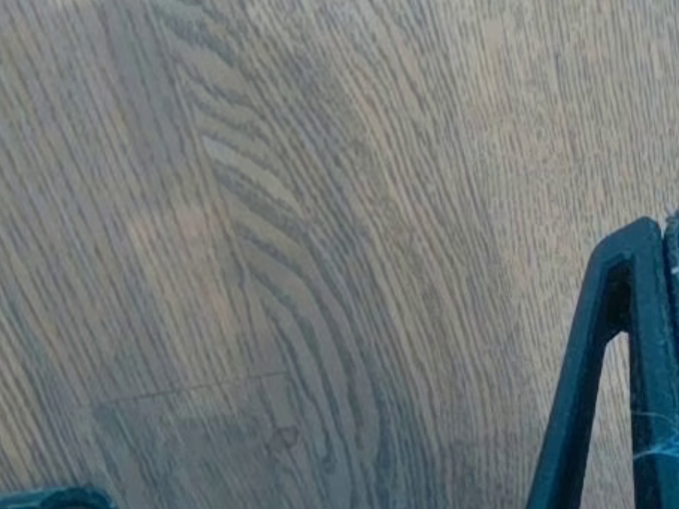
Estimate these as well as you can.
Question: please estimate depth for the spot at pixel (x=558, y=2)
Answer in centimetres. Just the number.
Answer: 42.3

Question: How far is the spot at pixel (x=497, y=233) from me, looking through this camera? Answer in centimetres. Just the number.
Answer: 47.1

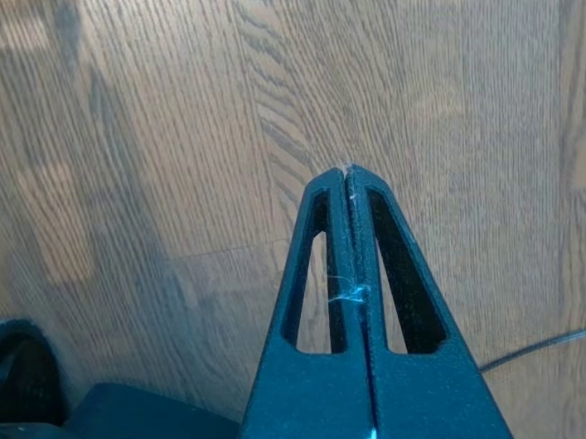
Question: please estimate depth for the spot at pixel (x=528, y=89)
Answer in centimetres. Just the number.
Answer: 43.6

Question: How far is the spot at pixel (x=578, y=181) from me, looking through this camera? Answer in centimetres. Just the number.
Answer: 47.0

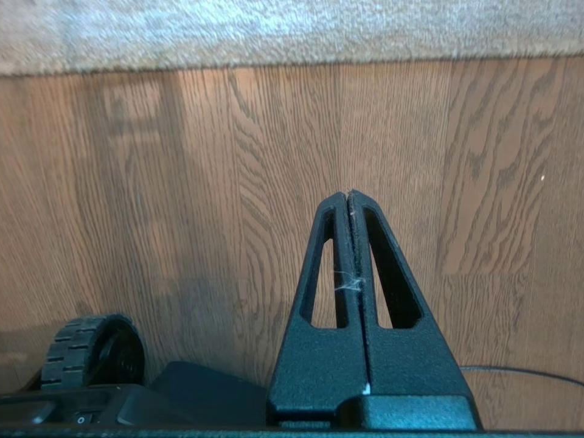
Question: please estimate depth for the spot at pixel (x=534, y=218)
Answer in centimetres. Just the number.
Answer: 47.6

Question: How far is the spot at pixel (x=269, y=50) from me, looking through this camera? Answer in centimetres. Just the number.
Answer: 43.0

